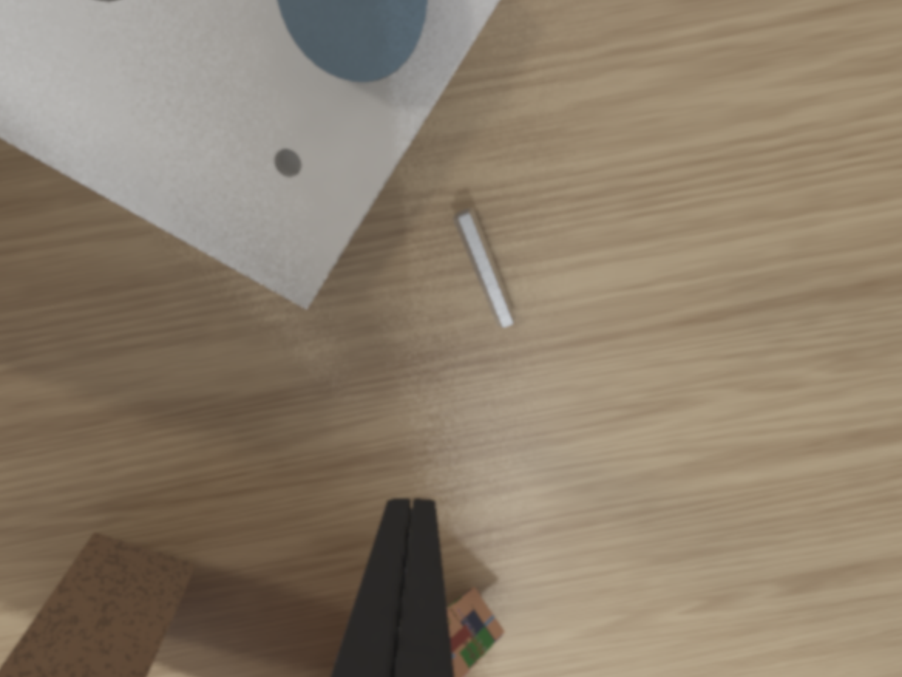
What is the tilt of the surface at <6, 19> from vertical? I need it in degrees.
90
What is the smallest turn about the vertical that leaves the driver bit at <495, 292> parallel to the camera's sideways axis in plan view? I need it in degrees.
67
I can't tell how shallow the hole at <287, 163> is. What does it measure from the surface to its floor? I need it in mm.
6
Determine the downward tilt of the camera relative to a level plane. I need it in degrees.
62
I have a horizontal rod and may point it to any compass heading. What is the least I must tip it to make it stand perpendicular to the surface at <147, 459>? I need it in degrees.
90
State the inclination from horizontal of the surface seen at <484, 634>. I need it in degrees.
90
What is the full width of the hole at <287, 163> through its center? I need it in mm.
7
